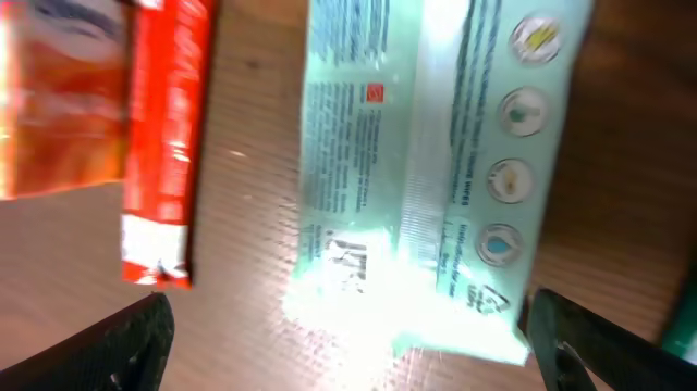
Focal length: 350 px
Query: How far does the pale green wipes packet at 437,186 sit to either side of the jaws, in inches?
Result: 1.1 inches right
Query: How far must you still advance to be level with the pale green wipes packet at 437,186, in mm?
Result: 23 millimeters
